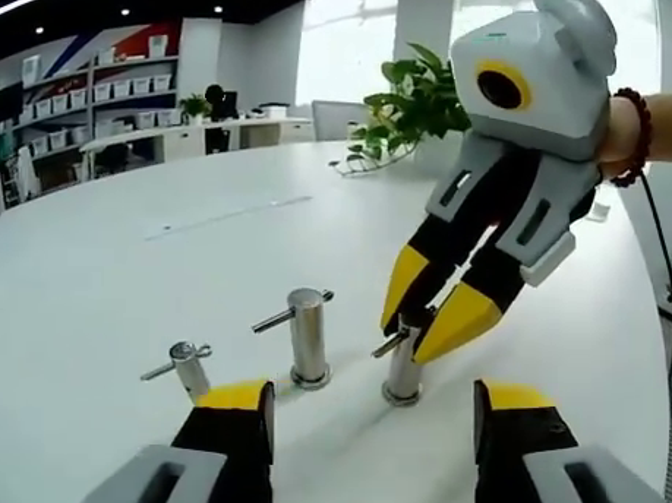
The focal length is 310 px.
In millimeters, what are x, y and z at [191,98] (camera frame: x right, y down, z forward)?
(-1647, -1668, 2869)

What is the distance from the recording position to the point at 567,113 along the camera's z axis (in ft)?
0.30

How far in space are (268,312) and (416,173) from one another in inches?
25.39

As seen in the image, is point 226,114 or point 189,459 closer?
point 189,459

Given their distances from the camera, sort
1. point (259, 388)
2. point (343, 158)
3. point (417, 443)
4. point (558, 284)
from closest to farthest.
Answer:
point (259, 388) < point (417, 443) < point (558, 284) < point (343, 158)

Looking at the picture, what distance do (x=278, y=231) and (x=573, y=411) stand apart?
14.95 inches

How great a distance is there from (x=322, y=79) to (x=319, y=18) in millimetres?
1036

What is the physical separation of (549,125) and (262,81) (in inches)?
228.54

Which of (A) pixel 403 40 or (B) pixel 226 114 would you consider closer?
(A) pixel 403 40

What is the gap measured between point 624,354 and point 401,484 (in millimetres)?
247

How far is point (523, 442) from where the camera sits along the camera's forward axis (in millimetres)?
60

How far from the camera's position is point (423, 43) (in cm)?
238.6

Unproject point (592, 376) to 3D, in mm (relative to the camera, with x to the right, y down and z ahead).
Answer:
(206, 105, 173)

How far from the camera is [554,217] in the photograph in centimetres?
11.5

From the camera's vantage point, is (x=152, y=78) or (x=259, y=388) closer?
(x=259, y=388)

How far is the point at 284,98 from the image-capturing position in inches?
177.07

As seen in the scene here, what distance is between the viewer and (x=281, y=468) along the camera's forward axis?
5.28 inches

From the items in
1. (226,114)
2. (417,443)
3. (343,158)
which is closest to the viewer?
(417,443)

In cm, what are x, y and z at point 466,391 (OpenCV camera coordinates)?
(8.6, 9.6, 18.2)

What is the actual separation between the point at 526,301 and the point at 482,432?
0.25 meters

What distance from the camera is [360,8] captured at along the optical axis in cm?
293.9

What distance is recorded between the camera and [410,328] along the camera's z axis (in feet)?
0.48

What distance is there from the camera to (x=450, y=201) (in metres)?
0.16
